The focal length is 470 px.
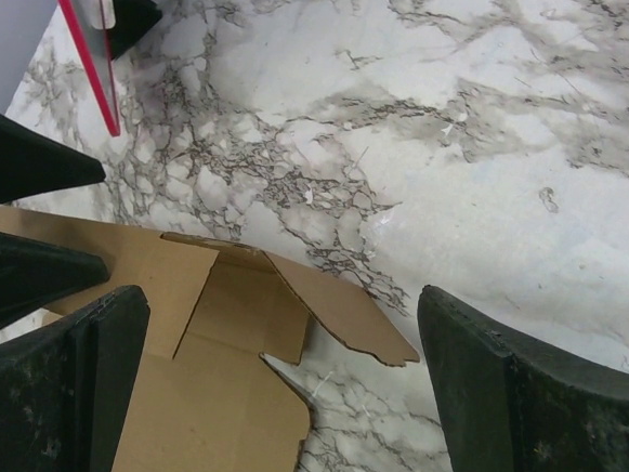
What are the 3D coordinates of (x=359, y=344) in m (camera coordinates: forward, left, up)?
(0.190, -0.018, -0.044)

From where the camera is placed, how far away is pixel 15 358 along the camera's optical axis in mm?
83

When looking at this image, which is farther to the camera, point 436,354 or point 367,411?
point 367,411

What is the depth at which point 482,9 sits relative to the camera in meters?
0.247

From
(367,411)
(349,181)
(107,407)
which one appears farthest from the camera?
(349,181)

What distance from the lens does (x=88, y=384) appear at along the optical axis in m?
0.105

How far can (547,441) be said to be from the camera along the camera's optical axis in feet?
0.238

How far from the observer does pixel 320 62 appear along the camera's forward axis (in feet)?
0.975

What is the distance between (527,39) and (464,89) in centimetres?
3.6

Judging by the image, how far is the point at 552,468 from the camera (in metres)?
0.071

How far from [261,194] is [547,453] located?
0.246m

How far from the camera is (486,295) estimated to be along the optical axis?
0.216 metres

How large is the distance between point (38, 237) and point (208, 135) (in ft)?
0.456

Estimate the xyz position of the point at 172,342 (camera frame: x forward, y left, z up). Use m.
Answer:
(0.174, 0.053, -0.040)

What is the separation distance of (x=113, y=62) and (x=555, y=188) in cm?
39.7

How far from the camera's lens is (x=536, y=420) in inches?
2.99

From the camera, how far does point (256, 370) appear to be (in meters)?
0.272

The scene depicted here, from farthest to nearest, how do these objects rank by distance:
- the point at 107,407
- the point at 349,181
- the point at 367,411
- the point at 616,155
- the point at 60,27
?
the point at 60,27 → the point at 349,181 → the point at 367,411 → the point at 616,155 → the point at 107,407

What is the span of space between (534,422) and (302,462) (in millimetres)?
196

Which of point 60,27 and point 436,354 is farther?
point 60,27

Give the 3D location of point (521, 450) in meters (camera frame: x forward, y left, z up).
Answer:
(0.081, -0.035, -0.037)

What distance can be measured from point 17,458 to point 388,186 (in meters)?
0.207

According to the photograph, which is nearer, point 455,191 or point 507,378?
point 507,378
